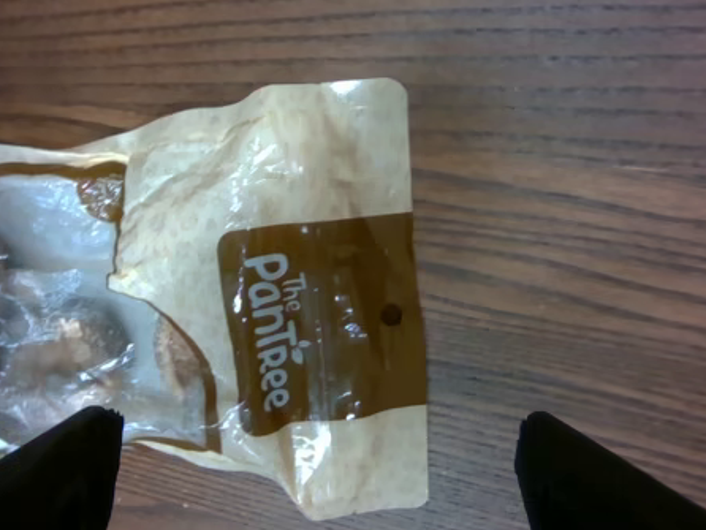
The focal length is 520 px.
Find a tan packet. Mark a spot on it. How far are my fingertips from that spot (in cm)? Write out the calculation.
Where the fingertips would meet: pixel (318, 436), depth ≈ 9.5 cm
Tan packet: pixel (266, 239), depth ≈ 15.9 cm
Forward = object depth - fingertip depth = 15.9 - 9.5 = 6.4 cm
Right of the fingertips ≈ -1.6 cm
Down from the fingertips ≈ -3.7 cm
Straight-line distance = √(forward² + right² + down²) = √(6.4² + (-1.6)² + (-3.7)²) = 7.6 cm
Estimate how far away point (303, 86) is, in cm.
16.4
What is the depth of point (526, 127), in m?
0.16
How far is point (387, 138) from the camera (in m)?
0.17
